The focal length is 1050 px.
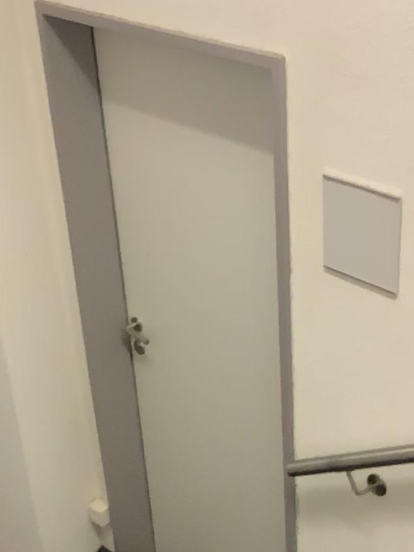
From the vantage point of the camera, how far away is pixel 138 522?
12.4 ft

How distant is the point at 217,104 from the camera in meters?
2.67

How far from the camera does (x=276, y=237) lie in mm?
2628

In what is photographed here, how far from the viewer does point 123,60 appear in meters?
2.97

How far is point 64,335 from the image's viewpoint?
3454 mm

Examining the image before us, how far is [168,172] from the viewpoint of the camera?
118 inches

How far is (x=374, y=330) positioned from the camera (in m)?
2.32

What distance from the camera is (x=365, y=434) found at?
2.45 meters

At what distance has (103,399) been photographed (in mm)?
3574
